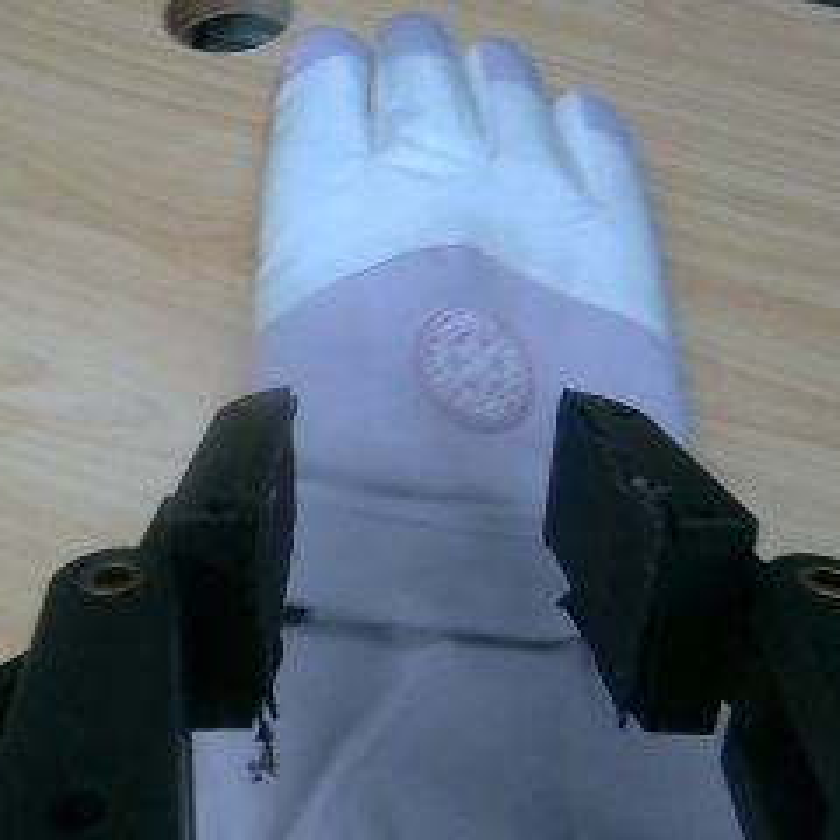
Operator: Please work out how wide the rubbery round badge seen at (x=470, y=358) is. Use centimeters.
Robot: About 3.0 centimeters
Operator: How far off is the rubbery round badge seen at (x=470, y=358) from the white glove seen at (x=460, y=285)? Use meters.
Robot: About 0.020 meters
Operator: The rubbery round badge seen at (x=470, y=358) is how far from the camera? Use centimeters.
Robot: About 17.9 centimeters
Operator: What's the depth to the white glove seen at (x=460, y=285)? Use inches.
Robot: About 7.4 inches
